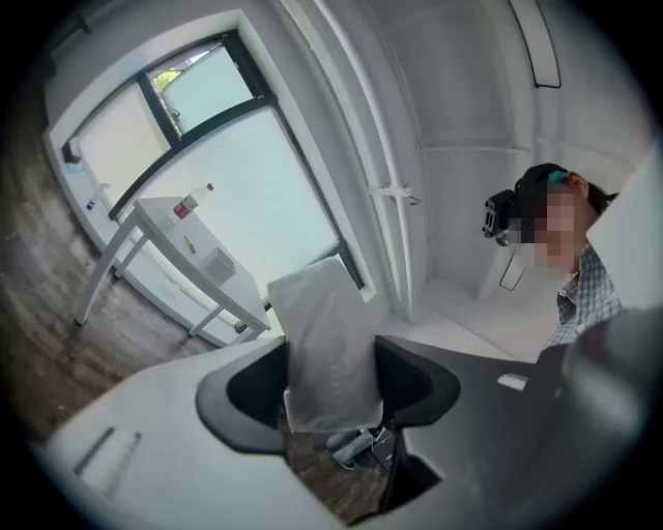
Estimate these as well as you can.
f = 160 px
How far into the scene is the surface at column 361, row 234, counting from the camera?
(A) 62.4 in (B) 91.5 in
A
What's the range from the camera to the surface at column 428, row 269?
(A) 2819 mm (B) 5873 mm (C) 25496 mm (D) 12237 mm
A
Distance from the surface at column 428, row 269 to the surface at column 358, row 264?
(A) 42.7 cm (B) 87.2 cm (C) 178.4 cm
C
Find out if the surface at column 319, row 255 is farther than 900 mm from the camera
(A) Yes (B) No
A
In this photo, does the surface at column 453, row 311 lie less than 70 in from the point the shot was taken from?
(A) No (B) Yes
A
